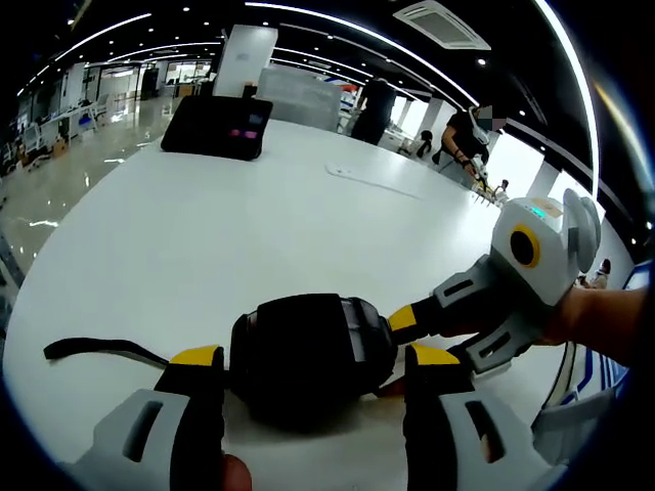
### Find the distance between the black tape measure at (307,353) and the camera. [cm] Round it. Reply in plain English.
Judging by eye, the black tape measure at (307,353) is 7 cm from the camera.

### Depth comparison between pixel (433,162) and pixel (183,239): which is farther? Reply in plain English.
In terms of distance to the camera, between pixel (433,162) and pixel (183,239) the larger belongs to pixel (433,162).

### Pixel (231,186) is how far from the camera (cm)? Round it. Reply in plain English.
From the viewpoint of this photo, pixel (231,186) is 30 cm away.

### Estimate the distance from the camera to pixel (334,181). [cm] Round it. Reply in plain English.
Seen from the camera, pixel (334,181) lies at a depth of 44 cm.

### Calculate the distance from the black tape measure at (307,353) to pixel (433,162). [cm] Round it. Reply in plain English.
Measured in 3D, the distance from the black tape measure at (307,353) to pixel (433,162) is 170 cm.

